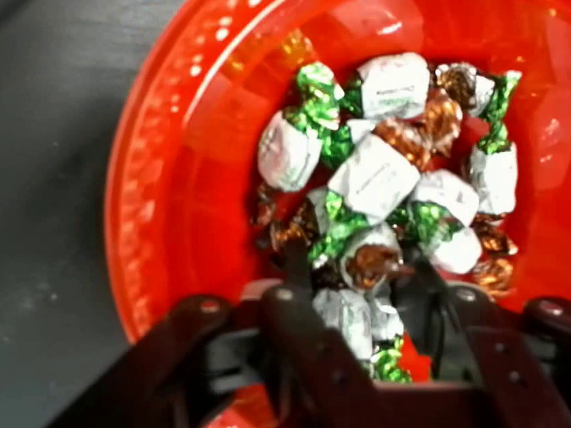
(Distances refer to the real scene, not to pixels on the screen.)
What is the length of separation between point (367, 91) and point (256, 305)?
72 mm

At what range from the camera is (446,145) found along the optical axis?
0.16 m

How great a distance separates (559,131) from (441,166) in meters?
0.04

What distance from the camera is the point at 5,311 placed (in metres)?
0.15

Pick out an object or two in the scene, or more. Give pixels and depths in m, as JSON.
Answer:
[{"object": "red bowl", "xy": [209, 176], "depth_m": 0.147}]

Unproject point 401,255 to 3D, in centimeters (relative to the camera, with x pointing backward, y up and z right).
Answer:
(-15.5, -1.3, 3.5)

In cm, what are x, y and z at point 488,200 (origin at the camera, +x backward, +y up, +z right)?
(-16.9, 0.4, 6.7)

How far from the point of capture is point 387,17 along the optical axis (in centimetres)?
14.7

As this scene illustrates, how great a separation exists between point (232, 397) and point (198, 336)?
0.02m

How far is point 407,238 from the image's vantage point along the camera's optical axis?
16.8 cm

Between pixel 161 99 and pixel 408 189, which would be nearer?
pixel 161 99

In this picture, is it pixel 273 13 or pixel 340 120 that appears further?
pixel 340 120

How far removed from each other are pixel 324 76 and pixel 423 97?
0.03m

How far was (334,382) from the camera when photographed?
8.9 centimetres

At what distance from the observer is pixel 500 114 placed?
16.4cm

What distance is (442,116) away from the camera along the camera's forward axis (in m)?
0.16

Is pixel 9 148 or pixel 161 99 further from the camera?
pixel 9 148

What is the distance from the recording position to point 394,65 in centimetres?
15.2
